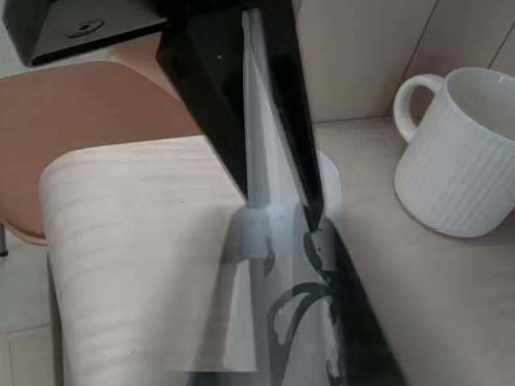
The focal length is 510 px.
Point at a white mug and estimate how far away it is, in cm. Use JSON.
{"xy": [491, 134], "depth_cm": 31.7}
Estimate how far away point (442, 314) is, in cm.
33.3
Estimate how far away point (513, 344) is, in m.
0.324
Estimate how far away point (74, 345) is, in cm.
29.6
